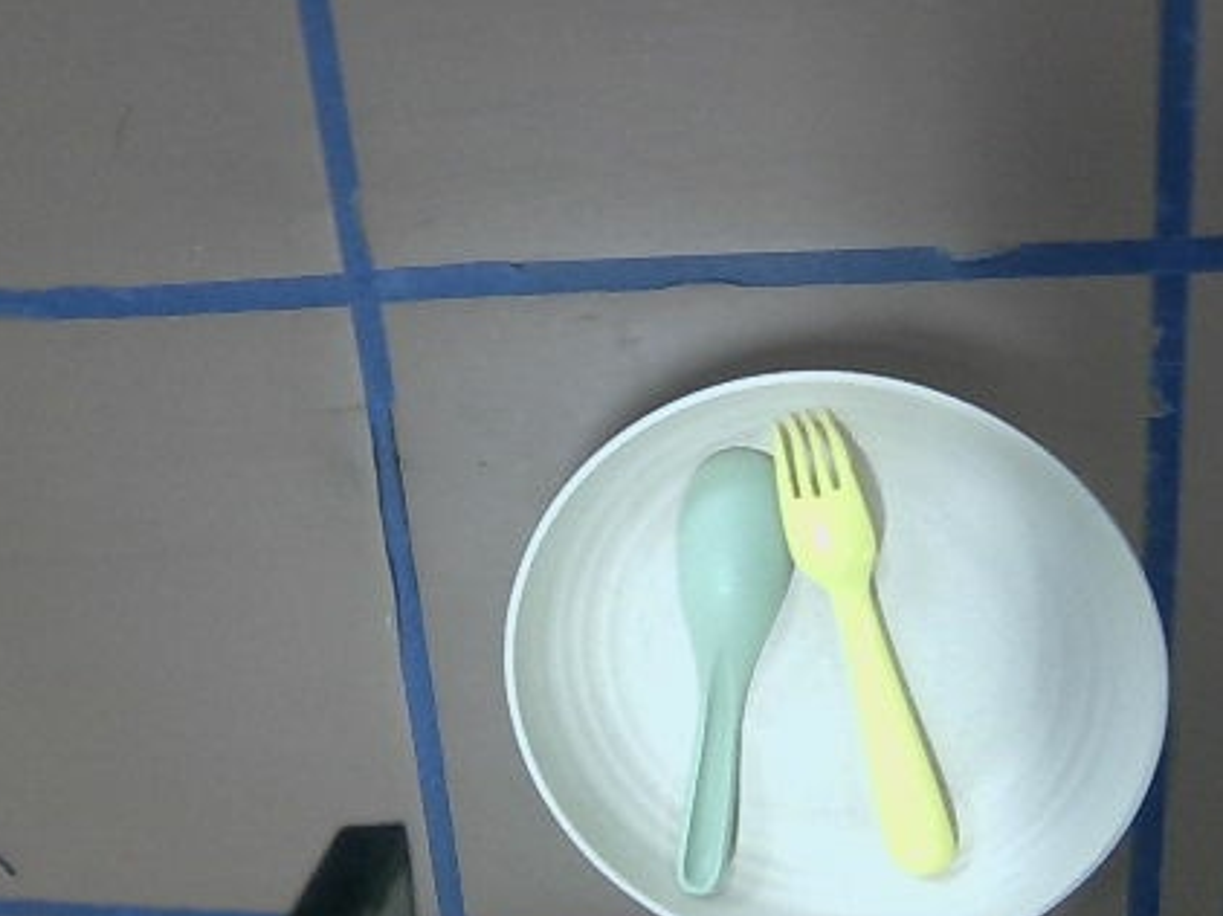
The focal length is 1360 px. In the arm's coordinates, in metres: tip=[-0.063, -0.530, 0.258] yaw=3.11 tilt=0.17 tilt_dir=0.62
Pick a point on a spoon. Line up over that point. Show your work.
Spoon: pixel (731, 540)
Going straight down, the gripper lands at: (892, 396)
Error right in the image ≈ -0.047 m
Error up in the image ≈ -0.044 m
Image right, in the arm's axes = (cos(yaw), sin(yaw)) = (cos(3.11), sin(3.11)) = (-1.000, 0.032)
Image up, in the arm's axes = (-sin(yaw), cos(yaw)) = (-0.032, -1.000)
Move = error right × image right + error up × image up = -0.047 × (-1.000, 0.032) + (-0.044) × (-0.032, -1.000) = (0.048, 0.042) m
Target = tip + move = (-0.063, -0.530) + (0.048, 0.042) = (-0.015, -0.488) m
Distance to move = √(0.048² + 0.042²) = 0.064 m
Lined up to begin with (within 0.02 m)? 0.064 ≥ 0.02, so no
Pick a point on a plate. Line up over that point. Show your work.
Plate: pixel (1015, 595)
Going straight down, the gripper lands at: (892, 396)
Error right in the image ≈ 0.038 m
Error up in the image ≈ -0.066 m
Image right, in the arm's axes = (cos(yaw), sin(yaw)) = (cos(3.11), sin(3.11)) = (-1.000, 0.032)
Image up, in the arm's axes = (-sin(yaw), cos(yaw)) = (-0.032, -1.000)
Move = error right × image right + error up × image up = 0.038 × (-1.000, 0.032) + (-0.066) × (-0.032, -1.000) = (-0.036, 0.067) m
Target = tip + move = (-0.063, -0.530) + (-0.036, 0.067) = (-0.099, -0.463) m
Distance to move = √((-0.036)² + 0.067²) = 0.076 m
Lined up to begin with (within 0.02 m)? 0.076 ≥ 0.02, so no
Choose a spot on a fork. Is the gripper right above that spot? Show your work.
Fork: pixel (827, 523)
Going straight down, the gripper lands at: (892, 396)
Error right in the image ≈ -0.019 m
Error up in the image ≈ -0.039 m
Image right, in the arm's axes = (cos(yaw), sin(yaw)) = (cos(3.11), sin(3.11)) = (-1.000, 0.032)
Image up, in the arm's axes = (-sin(yaw), cos(yaw)) = (-0.032, -1.000)
Move = error right × image right + error up × image up = -0.019 × (-1.000, 0.032) + (-0.039) × (-0.032, -1.000) = (0.020, 0.038) m
Target = tip + move = (-0.063, -0.530) + (0.020, 0.038) = (-0.043, -0.492) m
Distance to move = √(0.020² + 0.038²) = 0.043 m
Lined up (within 0.02 m)? 0.043 ≥ 0.02, so no
